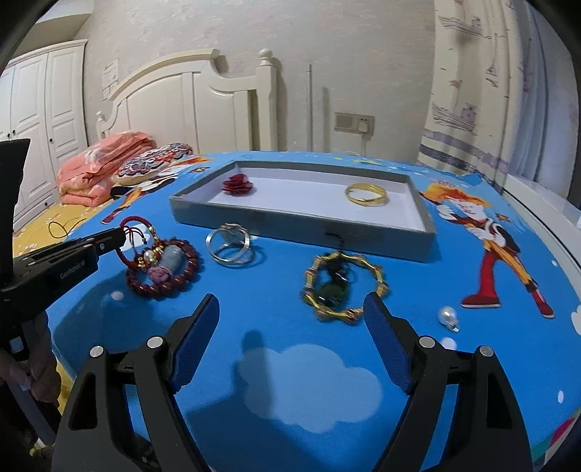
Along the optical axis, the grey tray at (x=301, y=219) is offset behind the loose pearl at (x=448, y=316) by 75 mm.
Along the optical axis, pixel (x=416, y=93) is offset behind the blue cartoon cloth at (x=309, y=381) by 593 mm.
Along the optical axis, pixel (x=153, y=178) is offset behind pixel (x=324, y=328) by 283 mm.
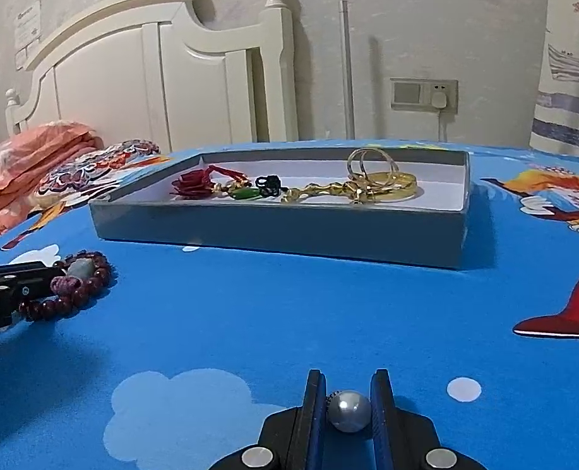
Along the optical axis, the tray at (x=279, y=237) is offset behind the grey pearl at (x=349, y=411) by 127 mm.
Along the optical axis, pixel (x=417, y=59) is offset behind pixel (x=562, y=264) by 717 mm.
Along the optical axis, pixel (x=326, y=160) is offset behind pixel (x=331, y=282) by 181 mm.
